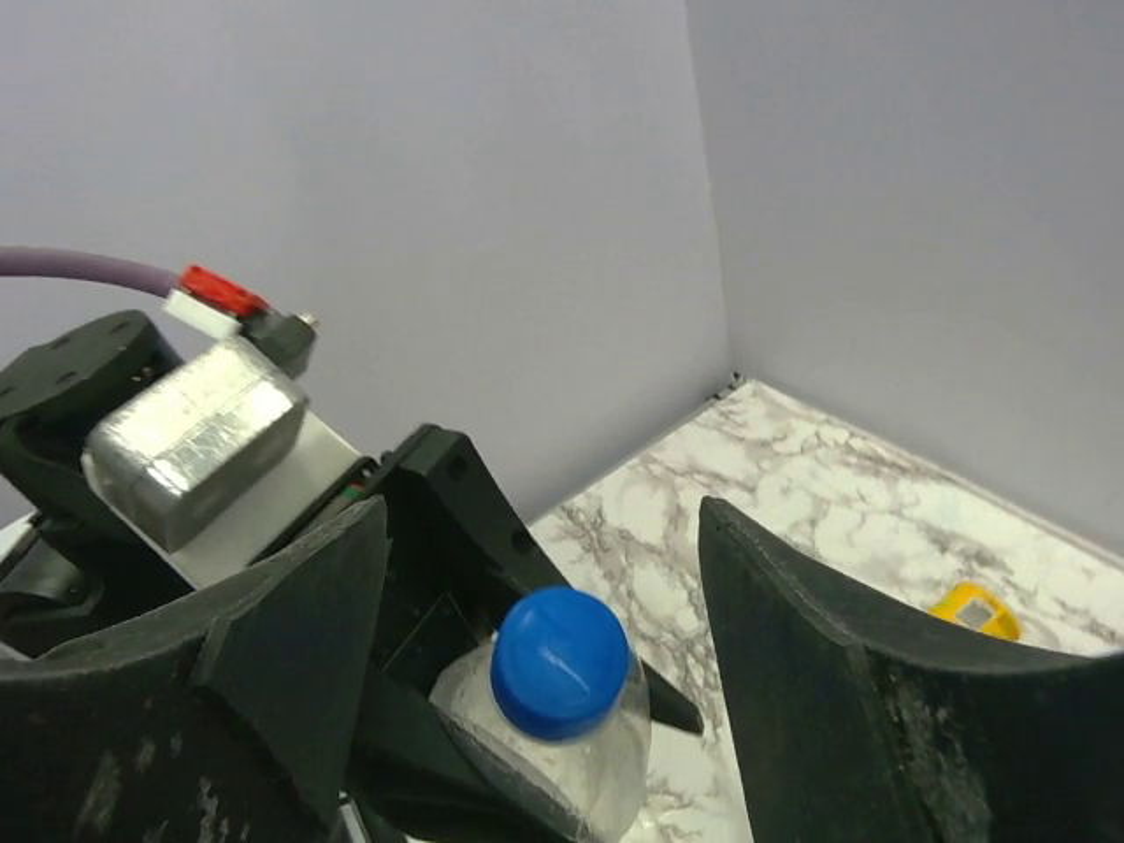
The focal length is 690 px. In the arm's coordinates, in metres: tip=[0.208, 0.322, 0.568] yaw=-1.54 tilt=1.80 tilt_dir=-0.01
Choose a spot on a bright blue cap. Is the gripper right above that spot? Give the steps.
Bright blue cap: at (559, 659)
Going straight down, the gripper lands at: (606, 716)
Gap right in the image ≈ -0.001 m
Gap up in the image ≈ -0.020 m, after correcting for the viewing angle (in raw pixels, the point is above the landing spot)
Image right, in the arm's axes = (cos(yaw), sin(yaw)) = (cos(-1.54), sin(-1.54)) = (0.031, -1.000)
Image up, in the arm's axes = (-sin(yaw), cos(yaw)) = (1.000, 0.031)
Move = gap right × image right + gap up × image up = -0.001 × (0.031, -1.000) + (-0.020) × (1.000, 0.031) = (-0.020, 0.000) m
Target = tip + move = (0.208, 0.322) + (-0.020, 0.000) = (0.188, 0.322) m
Length of the move = √((-0.020)² + 0.000²) = 0.02000 m
Lined up (within 0.02 m)? 0.02000 ≥ 0.02, so no
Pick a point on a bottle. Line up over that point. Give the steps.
Bottle: at (552, 694)
Going straight down, the gripper lands at: (606, 716)
Gap right in the image ≈ -0.002 m
Gap up in the image ≈ -0.026 m, after correcting for the viewing angle (in raw pixels, the point is above the landing spot)
Image right, in the arm's axes = (cos(yaw), sin(yaw)) = (cos(-1.54), sin(-1.54)) = (0.031, -1.000)
Image up, in the arm's axes = (-sin(yaw), cos(yaw)) = (1.000, 0.031)
Move = gap right × image right + gap up × image up = -0.002 × (0.031, -1.000) + (-0.026) × (1.000, 0.031) = (-0.026, 0.001) m
Target = tip + move = (0.208, 0.322) + (-0.026, 0.001) = (0.182, 0.323) m
Length of the move = √((-0.026)² + 0.001²) = 0.026 m
Lined up already (within 0.02 m)? 0.026 ≥ 0.02, so no
